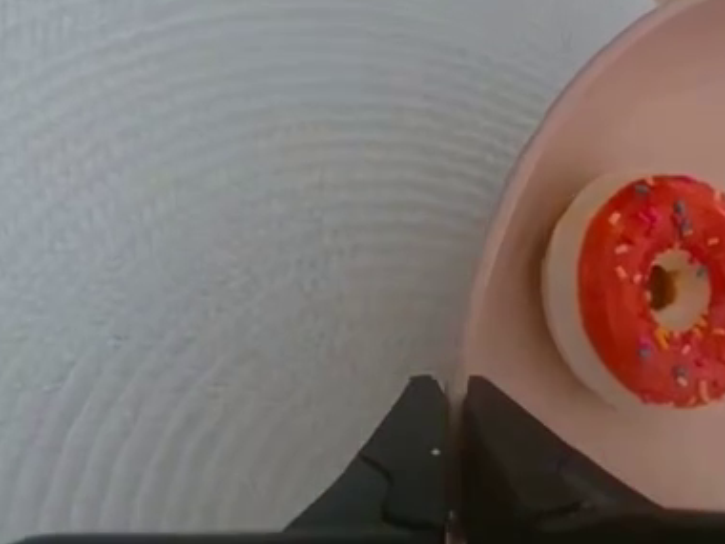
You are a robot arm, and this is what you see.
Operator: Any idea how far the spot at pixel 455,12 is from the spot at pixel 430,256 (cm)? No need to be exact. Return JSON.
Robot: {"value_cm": 7}
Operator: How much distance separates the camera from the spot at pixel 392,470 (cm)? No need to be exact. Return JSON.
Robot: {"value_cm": 7}
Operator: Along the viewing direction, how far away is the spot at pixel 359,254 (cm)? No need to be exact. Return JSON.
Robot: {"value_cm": 15}
